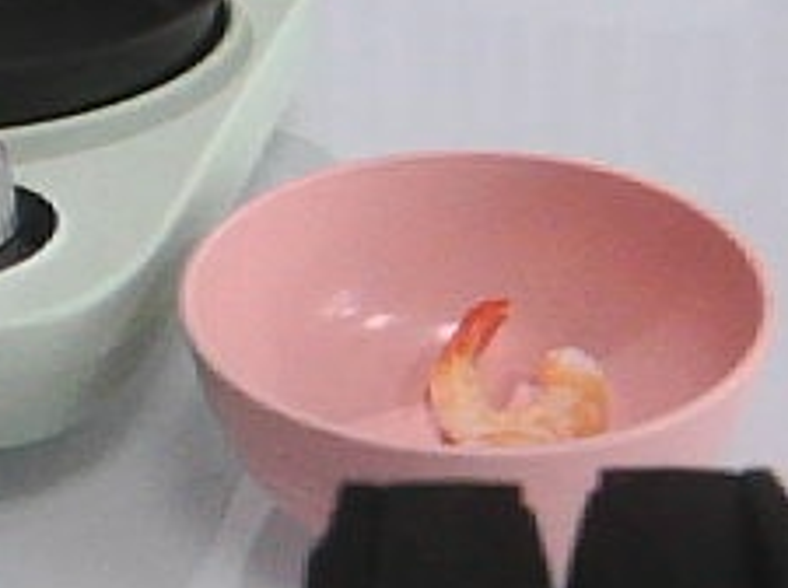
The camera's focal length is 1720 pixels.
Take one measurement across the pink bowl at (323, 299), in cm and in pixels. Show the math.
True size ≈ 12.1 cm
Edge pixels: (179, 301), (743, 391)
Apparent size = √((743 − 179)² + (391 − 301)²) = 571 px
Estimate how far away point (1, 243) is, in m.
0.391
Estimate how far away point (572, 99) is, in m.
0.621
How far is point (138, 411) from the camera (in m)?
0.437
